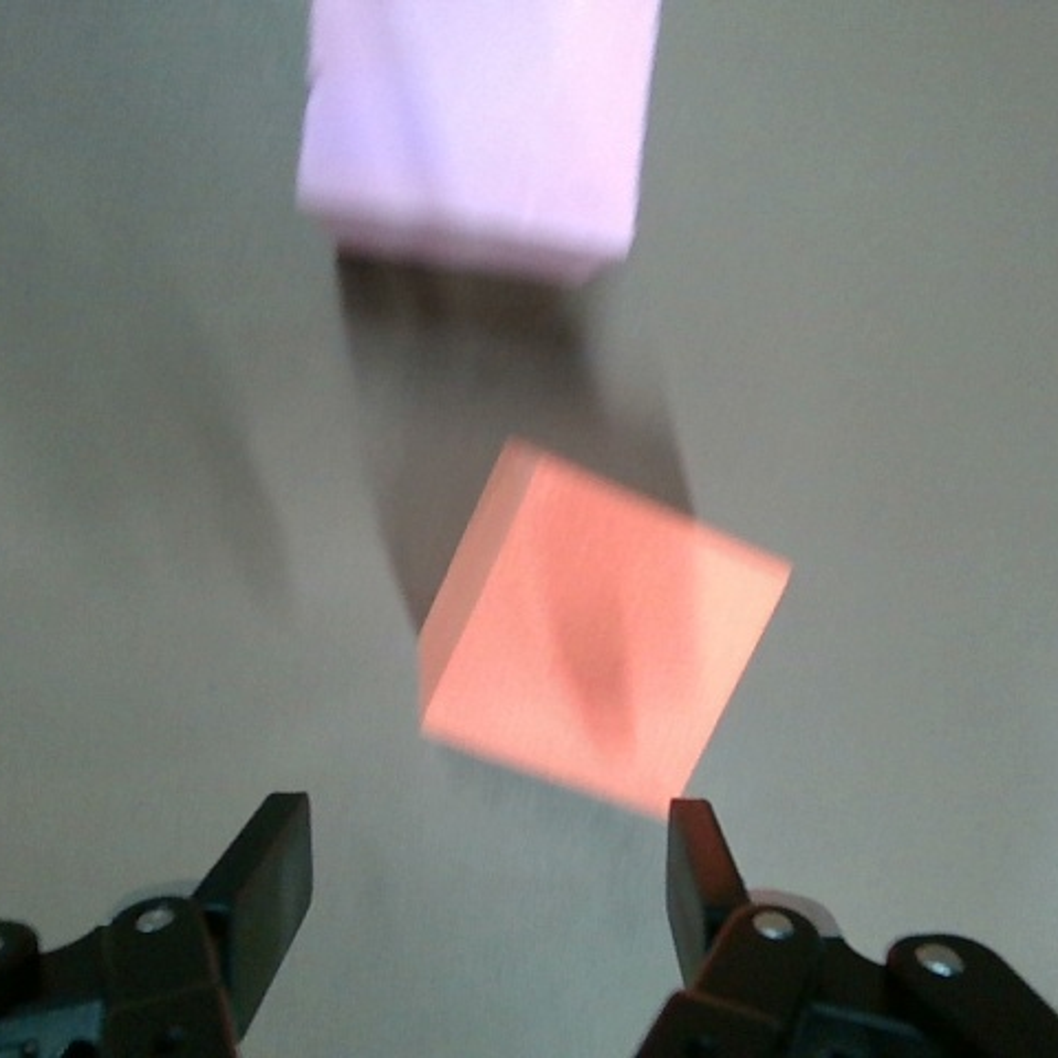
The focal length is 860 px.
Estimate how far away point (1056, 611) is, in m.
0.261
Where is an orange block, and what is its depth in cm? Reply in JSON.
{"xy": [596, 622], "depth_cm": 17.6}
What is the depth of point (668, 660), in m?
0.181
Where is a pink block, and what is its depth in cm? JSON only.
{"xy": [474, 126], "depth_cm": 15.7}
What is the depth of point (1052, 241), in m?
0.239
